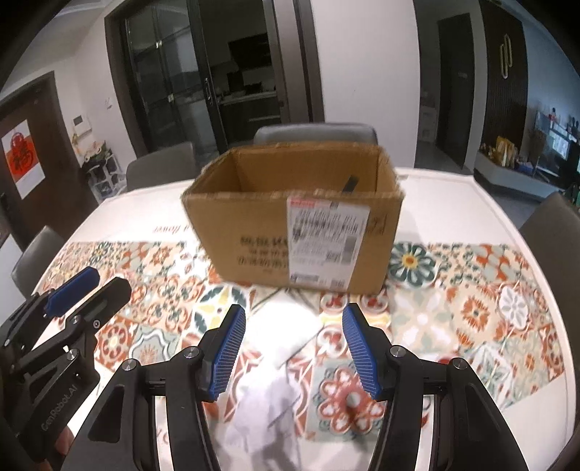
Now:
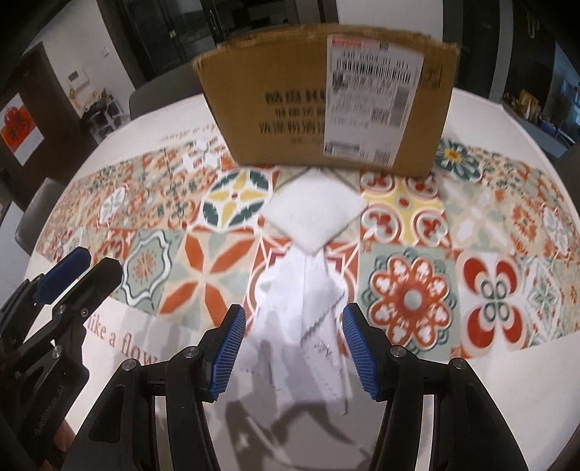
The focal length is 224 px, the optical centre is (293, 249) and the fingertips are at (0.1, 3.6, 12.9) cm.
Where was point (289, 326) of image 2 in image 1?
[260, 417]
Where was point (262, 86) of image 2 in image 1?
[237, 230]
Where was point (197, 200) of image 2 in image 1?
[189, 308]
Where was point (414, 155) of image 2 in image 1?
[365, 279]
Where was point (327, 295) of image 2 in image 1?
[287, 397]
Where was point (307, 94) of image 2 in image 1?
[273, 239]
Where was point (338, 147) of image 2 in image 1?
[301, 277]
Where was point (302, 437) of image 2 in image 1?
out of view
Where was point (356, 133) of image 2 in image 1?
[315, 269]
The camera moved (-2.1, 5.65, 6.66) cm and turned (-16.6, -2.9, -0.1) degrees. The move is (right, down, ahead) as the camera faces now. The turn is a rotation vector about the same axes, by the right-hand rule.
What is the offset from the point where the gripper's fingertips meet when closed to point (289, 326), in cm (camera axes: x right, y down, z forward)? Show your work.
Same point in image 1: (260, 417)
Lens distortion: too large to triangulate
Depth ≈ 16.0 cm
Right of the camera ≈ -0.3 cm
Down from the camera ≈ 5.8 cm
Offset = (right, down, depth) − fingertips = (-0.3, 5.8, 16.0) − (0.1, 3.6, 12.9) = (-0.4, 2.2, 3.1) cm
Would closing now pinch that exact spot? no
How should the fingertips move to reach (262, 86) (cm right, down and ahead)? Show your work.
Same point in image 1: (237, 230)
Lens distortion: too large to triangulate
Depth ≈ 15.8 cm
Right of the camera ≈ -2.7 cm
Down from the camera ≈ -14.4 cm
Offset = (right, down, depth) − fingertips = (-2.7, -14.4, 15.8) − (0.1, 3.6, 12.9) = (-2.8, -18.0, 2.9) cm
Would closing now pinch that exact spot? no
